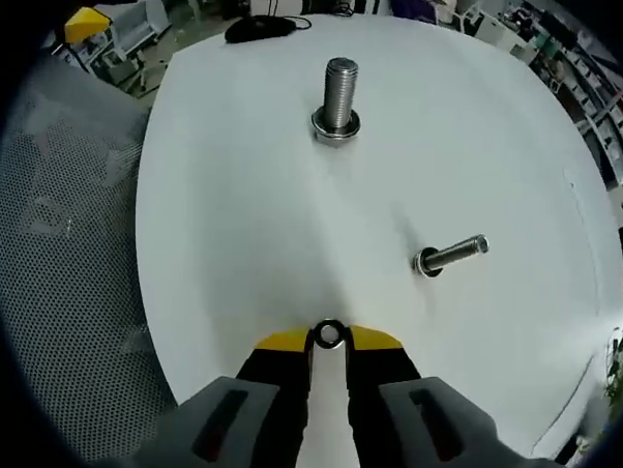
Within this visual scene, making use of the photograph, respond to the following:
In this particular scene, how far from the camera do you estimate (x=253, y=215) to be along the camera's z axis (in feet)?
0.473

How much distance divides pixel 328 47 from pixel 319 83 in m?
0.100

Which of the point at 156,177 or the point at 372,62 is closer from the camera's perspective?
the point at 156,177

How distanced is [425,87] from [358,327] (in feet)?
0.846

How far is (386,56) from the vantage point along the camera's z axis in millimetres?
206

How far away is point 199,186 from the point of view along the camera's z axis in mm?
152

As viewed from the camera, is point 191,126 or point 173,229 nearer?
point 173,229

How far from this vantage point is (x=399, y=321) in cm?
12.3

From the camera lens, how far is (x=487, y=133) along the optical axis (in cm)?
16.9

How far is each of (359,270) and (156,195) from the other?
0.174m

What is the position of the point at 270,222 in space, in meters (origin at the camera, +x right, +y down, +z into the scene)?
(-0.027, -0.008, 0.142)

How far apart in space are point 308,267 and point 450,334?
0.111 meters

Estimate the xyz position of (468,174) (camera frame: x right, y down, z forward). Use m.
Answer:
(0.138, -0.053, 0.152)

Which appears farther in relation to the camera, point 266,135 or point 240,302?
point 266,135

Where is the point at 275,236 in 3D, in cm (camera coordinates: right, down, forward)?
(-2.3, 0.2, 14.0)

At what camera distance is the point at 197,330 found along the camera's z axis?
12.2 cm

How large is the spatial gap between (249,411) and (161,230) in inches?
5.93

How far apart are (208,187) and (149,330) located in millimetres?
123

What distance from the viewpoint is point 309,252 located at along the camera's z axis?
0.136 metres

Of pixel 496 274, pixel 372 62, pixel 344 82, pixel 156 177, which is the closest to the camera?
pixel 344 82

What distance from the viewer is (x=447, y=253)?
0.100 m

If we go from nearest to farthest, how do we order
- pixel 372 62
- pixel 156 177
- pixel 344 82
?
pixel 344 82, pixel 156 177, pixel 372 62

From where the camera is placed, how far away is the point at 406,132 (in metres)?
0.164
